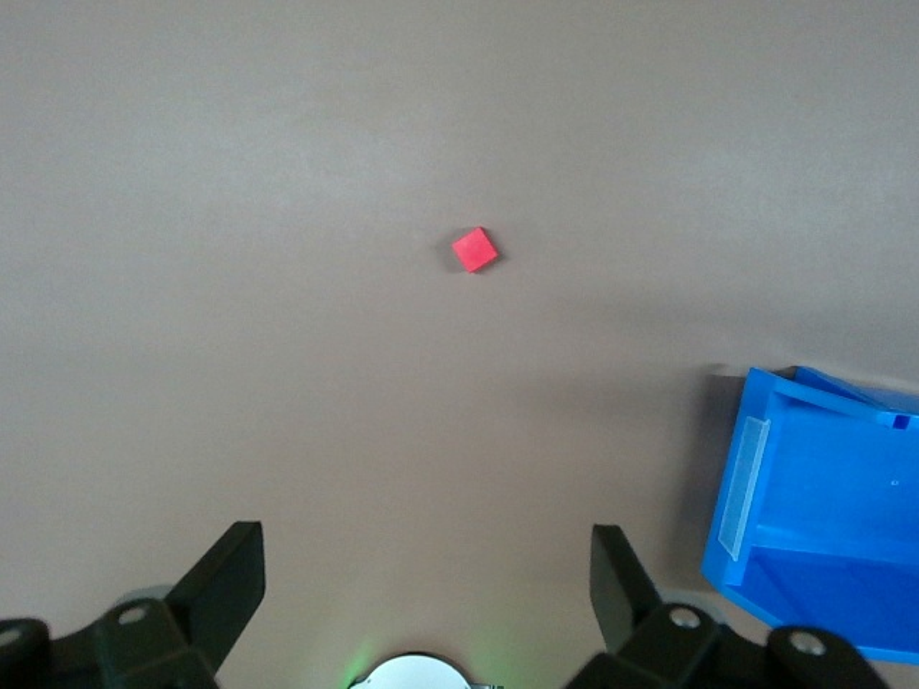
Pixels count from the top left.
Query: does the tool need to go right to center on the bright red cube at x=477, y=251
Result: yep
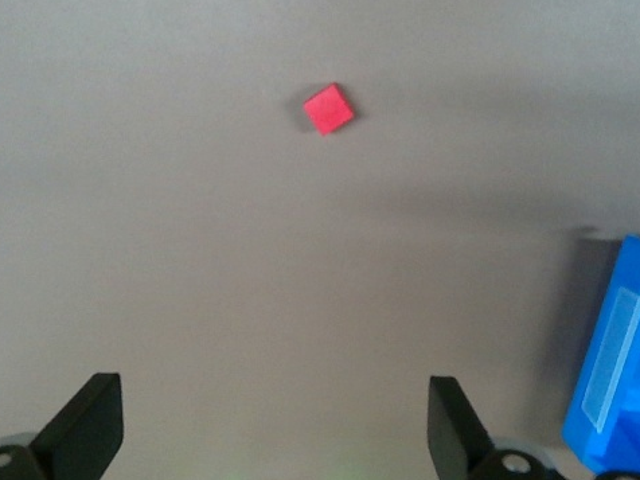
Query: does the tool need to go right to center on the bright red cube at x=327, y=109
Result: yep
